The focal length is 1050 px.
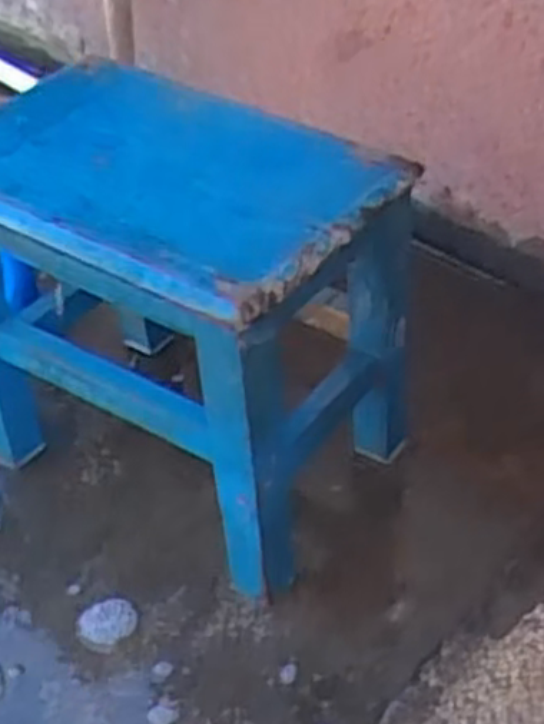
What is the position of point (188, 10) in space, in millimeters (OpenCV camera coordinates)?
(-93, -393, 1203)

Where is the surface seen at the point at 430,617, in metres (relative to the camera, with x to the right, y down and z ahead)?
(0.117, 0.190, 0.768)

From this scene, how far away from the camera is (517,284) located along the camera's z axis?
3.497 feet

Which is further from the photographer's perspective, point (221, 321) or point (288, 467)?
point (288, 467)

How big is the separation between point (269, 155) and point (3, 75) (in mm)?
897

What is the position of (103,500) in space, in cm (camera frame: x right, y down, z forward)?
(-14.3, 11.8, 89.4)

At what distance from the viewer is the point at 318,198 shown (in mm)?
684

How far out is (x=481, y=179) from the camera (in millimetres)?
1032

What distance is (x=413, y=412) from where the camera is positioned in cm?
90.6

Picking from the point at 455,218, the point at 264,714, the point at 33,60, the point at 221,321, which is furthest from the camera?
the point at 33,60

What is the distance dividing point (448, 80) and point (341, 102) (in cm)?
16.1

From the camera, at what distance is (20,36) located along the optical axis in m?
1.50

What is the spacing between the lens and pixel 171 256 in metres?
0.65

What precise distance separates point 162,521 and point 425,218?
44.3 cm

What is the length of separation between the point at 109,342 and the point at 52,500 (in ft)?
0.61

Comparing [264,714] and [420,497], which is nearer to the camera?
[264,714]

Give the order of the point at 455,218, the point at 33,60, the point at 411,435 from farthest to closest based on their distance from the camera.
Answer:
the point at 33,60
the point at 455,218
the point at 411,435

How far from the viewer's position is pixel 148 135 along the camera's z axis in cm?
76.6

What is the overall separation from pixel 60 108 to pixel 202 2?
438mm

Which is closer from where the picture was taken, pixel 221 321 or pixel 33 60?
pixel 221 321

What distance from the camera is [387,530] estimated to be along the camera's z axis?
0.85m

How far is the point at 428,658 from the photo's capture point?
74.5 centimetres

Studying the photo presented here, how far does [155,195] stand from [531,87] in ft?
1.37
